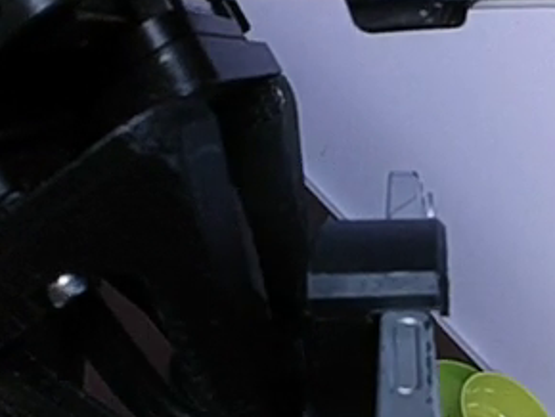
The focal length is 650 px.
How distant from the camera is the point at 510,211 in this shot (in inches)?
25.71

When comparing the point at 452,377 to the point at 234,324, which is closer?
the point at 234,324

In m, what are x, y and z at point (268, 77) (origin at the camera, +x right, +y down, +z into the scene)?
(-0.002, -0.029, 0.141)

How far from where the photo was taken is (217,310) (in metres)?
0.085

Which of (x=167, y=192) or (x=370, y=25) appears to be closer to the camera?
(x=167, y=192)

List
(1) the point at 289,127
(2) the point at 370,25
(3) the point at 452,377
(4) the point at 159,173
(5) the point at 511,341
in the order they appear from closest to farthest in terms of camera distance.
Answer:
(4) the point at 159,173 → (2) the point at 370,25 → (1) the point at 289,127 → (3) the point at 452,377 → (5) the point at 511,341

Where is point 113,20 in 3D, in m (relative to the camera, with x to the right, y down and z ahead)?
(-0.024, -0.028, 0.091)

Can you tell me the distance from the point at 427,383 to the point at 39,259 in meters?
0.054

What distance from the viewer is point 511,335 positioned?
675 mm

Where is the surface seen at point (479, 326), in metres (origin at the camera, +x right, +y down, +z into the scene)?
(0.228, 0.133, 0.701)

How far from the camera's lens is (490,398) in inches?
23.50

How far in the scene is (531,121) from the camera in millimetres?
620

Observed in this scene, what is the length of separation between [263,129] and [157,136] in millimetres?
76

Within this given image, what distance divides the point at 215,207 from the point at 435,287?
3.6cm

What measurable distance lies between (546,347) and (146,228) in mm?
663

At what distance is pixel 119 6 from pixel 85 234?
0.037m

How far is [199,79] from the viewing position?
10.1 centimetres

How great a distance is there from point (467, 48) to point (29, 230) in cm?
64.0

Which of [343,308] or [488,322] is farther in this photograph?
[488,322]

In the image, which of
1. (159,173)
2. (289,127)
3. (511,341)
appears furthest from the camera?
(511,341)

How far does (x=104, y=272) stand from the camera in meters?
0.082

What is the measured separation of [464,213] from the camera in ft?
2.267

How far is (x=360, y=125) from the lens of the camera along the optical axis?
761mm
